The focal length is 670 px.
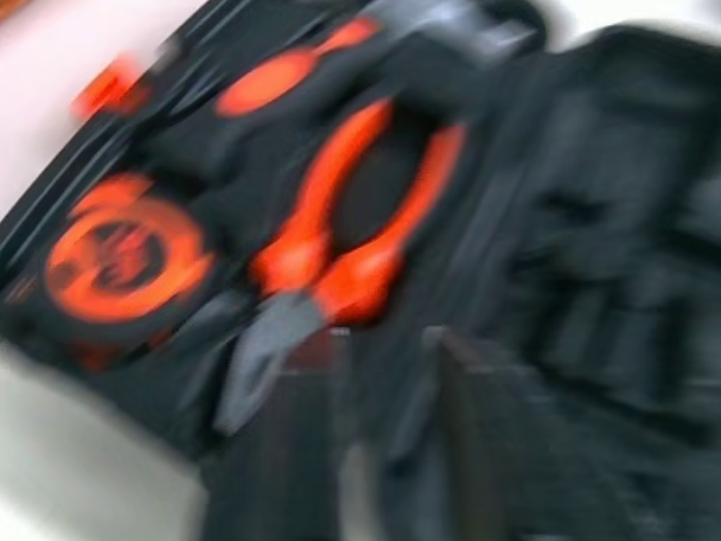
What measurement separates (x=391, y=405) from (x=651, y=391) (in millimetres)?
79

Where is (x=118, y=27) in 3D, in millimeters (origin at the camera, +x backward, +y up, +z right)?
(-301, 110, -109)

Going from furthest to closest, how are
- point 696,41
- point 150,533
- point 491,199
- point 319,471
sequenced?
point 696,41 → point 491,199 → point 150,533 → point 319,471

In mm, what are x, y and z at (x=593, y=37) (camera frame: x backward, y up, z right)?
(-276, 93, 94)

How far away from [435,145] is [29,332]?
148 mm

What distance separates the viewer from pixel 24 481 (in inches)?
7.43

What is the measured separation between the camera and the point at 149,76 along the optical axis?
0.25m

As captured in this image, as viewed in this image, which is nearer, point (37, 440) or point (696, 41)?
point (37, 440)

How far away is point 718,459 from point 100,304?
18.6 centimetres

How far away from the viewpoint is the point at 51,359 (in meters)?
0.20

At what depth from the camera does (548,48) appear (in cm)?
27.1

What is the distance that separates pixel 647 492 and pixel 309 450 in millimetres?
147

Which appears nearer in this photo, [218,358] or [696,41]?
[218,358]

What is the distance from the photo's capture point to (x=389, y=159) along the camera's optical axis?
237 millimetres

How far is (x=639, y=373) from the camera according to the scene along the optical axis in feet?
0.66

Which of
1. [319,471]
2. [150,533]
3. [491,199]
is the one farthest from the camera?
[491,199]

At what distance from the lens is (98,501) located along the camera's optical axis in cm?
18.7

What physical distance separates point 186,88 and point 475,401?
0.20 metres

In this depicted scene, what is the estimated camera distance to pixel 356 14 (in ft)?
0.90

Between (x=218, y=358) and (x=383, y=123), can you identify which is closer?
(x=218, y=358)

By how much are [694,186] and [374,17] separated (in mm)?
137

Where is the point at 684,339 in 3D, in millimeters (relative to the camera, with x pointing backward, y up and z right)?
(-206, -22, 100)

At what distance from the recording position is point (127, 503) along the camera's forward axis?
18.7 centimetres
